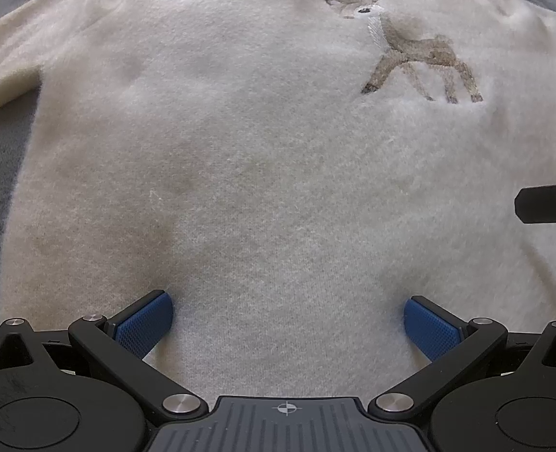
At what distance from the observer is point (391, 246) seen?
16.5cm

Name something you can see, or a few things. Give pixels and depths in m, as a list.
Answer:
- embroidered deer [417, 56]: 0.237 m
- cream fluffy sweater [267, 148]: 0.185 m

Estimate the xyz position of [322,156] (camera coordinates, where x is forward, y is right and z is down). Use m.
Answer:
(0.185, 0.023, -0.036)

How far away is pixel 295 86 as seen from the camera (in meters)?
0.206

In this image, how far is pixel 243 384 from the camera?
0.446 ft

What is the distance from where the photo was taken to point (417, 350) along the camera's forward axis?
0.471 feet

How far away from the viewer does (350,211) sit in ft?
0.565

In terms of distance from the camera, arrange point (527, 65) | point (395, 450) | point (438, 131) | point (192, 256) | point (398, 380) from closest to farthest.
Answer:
point (395, 450) < point (398, 380) < point (192, 256) < point (438, 131) < point (527, 65)

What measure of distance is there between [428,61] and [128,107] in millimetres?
212

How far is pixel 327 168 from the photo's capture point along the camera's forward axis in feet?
0.597

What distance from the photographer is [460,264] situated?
16.3 centimetres

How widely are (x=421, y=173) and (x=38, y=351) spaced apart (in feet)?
0.620

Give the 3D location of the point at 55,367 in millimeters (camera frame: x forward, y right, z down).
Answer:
(70, -54, 34)

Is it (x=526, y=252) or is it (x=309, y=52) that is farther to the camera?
(x=309, y=52)

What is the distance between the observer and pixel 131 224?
160mm

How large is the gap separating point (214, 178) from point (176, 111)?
5.1 centimetres

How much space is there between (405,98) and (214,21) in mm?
147

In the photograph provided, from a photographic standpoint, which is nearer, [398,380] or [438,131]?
[398,380]
